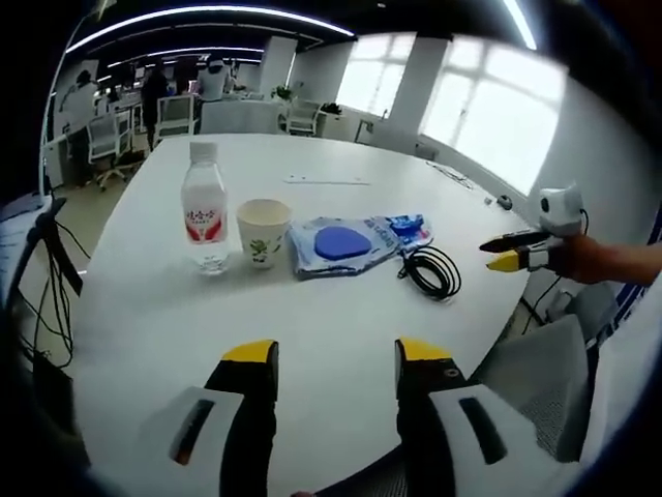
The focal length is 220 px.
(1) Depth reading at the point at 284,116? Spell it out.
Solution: two hundred eighty-one centimetres
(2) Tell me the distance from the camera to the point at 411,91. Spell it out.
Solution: two hundred forty-six centimetres
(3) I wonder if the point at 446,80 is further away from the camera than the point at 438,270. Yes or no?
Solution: yes
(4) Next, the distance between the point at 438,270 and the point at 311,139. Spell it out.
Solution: ninety-five centimetres
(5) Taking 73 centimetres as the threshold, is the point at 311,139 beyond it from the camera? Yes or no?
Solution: yes
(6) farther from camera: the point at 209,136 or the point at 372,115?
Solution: the point at 372,115
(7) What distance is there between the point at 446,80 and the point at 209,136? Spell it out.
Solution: three hundred one centimetres
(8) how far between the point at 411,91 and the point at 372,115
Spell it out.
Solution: eighty-eight centimetres
